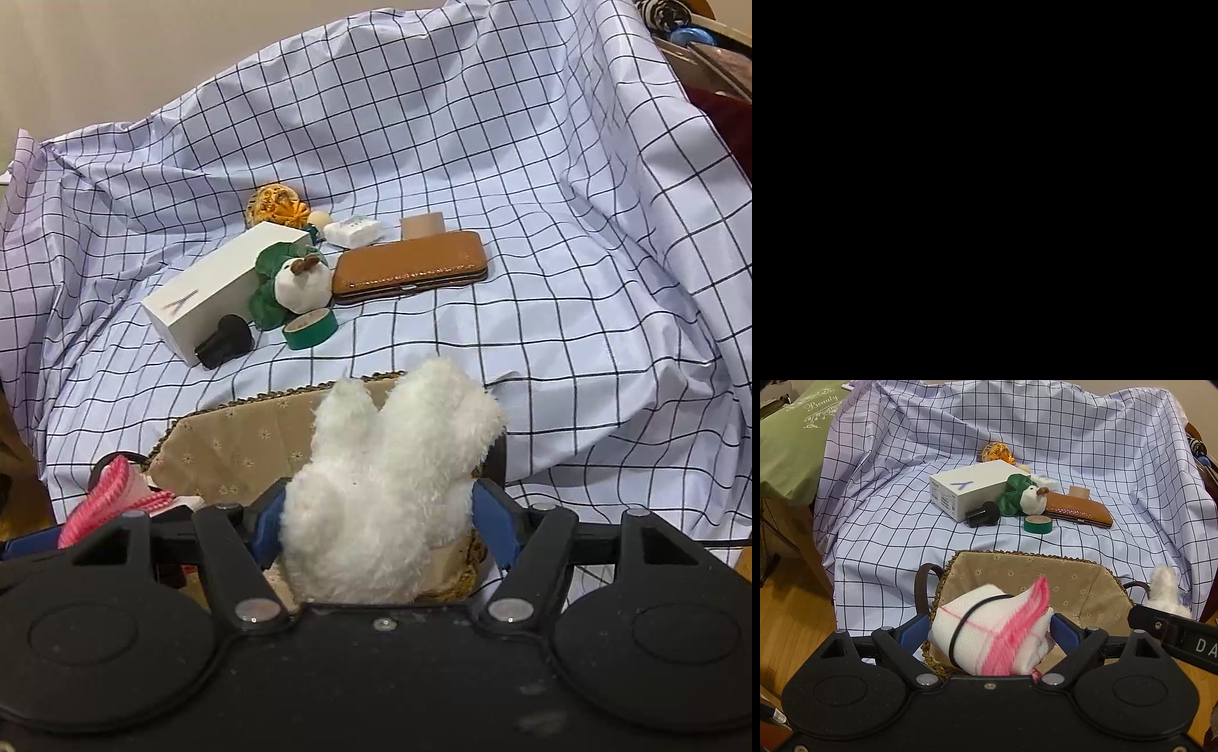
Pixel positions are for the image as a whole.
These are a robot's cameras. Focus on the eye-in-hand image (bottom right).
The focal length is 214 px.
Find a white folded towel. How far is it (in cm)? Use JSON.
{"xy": [983, 637], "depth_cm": 11.1}
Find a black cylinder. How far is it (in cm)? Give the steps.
Location: (983, 517)
Opposite edges: (965, 516), (1000, 512)
Apparent size = √((1000 - 965)² + (516 - 512)²) = 35 px
Real size ≈ 5.9 cm
Depth = focal length × real size / apparent size = 214 × 5.9 / 35 = 36.1 cm
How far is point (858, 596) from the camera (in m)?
0.299
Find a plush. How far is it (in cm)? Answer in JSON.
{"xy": [1164, 589], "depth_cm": 12.4}
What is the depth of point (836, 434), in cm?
28.6
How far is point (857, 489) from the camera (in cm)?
35.6
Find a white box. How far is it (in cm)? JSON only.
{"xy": [969, 489], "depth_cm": 32.6}
